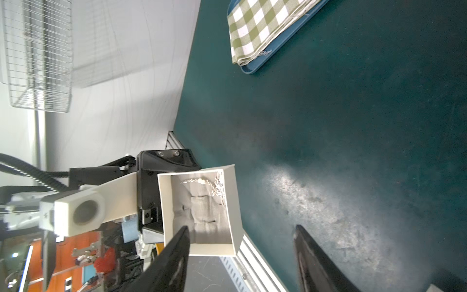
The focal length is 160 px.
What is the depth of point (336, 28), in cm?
26.8
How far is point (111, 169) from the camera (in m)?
0.21
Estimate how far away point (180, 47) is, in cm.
63.7
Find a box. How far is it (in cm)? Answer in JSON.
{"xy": [192, 208], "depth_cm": 17.3}
